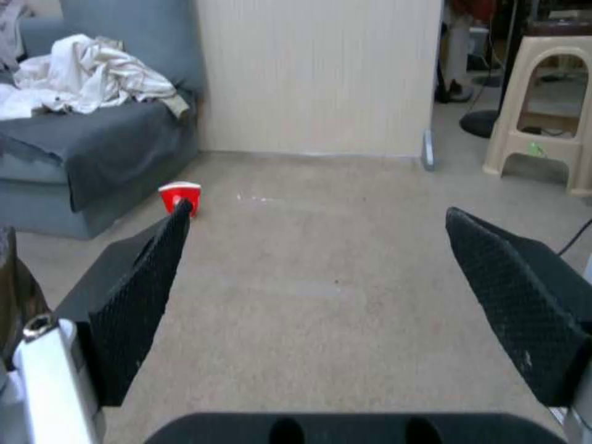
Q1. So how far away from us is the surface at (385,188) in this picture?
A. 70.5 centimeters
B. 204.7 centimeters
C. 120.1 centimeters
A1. C

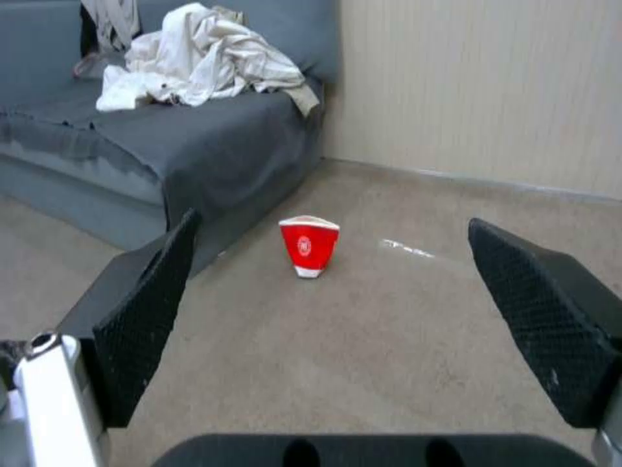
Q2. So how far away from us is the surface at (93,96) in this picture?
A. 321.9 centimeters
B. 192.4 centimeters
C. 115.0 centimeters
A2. C

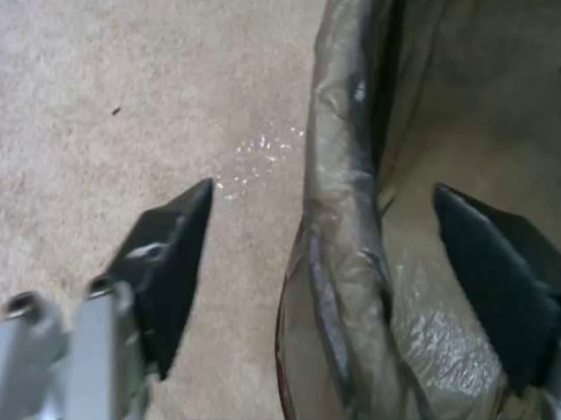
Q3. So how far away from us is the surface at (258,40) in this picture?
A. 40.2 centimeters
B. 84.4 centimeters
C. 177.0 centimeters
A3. A

